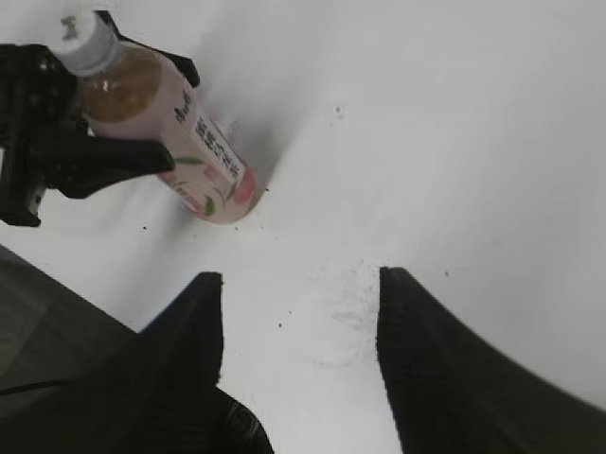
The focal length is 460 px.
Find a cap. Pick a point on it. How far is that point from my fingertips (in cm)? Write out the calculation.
Where the fingertips would meet: at (300, 306), depth: about 12.1 cm
Cap: at (85, 44), depth: about 23.9 cm
Forward = object depth - fingertip depth = 23.9 - 12.1 = 11.8 cm
Right of the fingertips: about -11.1 cm
Down from the fingertips: about -10.9 cm
Straight-line distance = sqrt(forward^2 + right^2 + down^2) = sqrt(11.8^2 + (-11.1)^2 + (-10.9)^2) = 19.5 cm
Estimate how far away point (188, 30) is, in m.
0.504
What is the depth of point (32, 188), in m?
0.288
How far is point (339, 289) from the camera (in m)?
0.381
